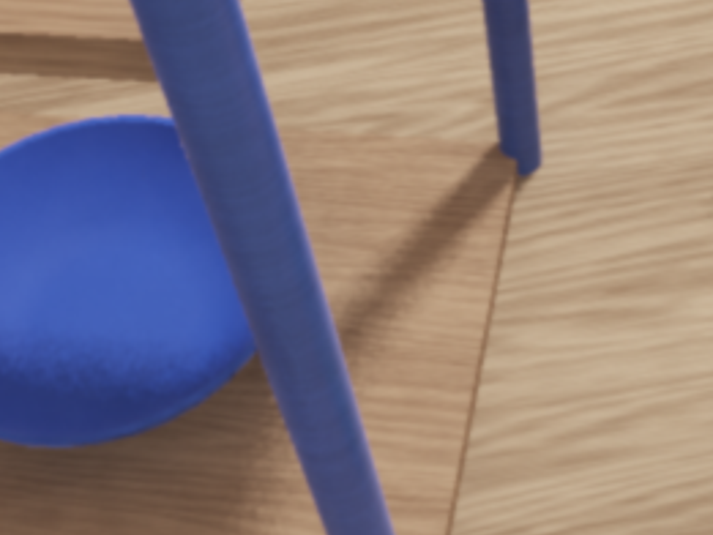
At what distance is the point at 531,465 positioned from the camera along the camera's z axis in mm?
527

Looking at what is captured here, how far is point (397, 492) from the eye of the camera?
51.8 cm

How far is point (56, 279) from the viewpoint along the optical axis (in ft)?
1.94

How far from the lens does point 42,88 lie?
26.51 inches

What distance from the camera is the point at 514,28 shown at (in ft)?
1.79

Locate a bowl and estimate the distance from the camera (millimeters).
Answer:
(69, 290), 587 millimeters
